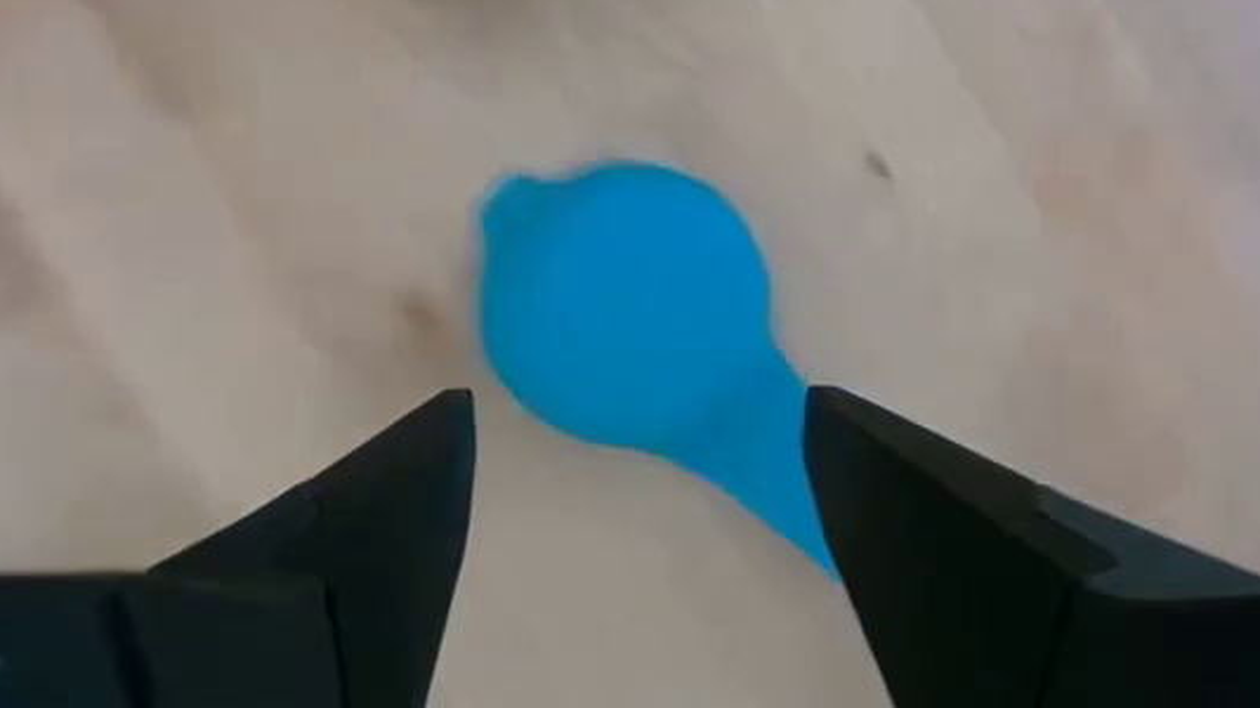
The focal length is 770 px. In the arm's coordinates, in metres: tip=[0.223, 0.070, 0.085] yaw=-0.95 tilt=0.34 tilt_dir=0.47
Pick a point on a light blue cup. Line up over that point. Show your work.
Light blue cup: at (628, 319)
Spot straight below the gripper: (602, 373)
Gap right in the picture ≈ 0.005 m
Gap up in the picture ≈ 0.011 m
Picture right, in the arm's axes = (cos(yaw), sin(yaw)) = (cos(-0.95), sin(-0.95)) = (0.582, -0.813)
Picture up, in the arm's axes = (-sin(yaw), cos(yaw)) = (0.813, 0.582)
Move = gap right * picture right + gap up * picture up = 0.005 * (0.582, -0.813) + 0.011 * (0.813, 0.582) = (0.012, 0.002) m
Goal = tip + move = (0.223, 0.070) + (0.012, 0.002) = (0.235, 0.072) m
Length of the move = sqrt(0.012^2 + 0.002^2) = 0.012 m
Lined up to begin with (within 0.02 m)? 0.012 < 0.02, so yes
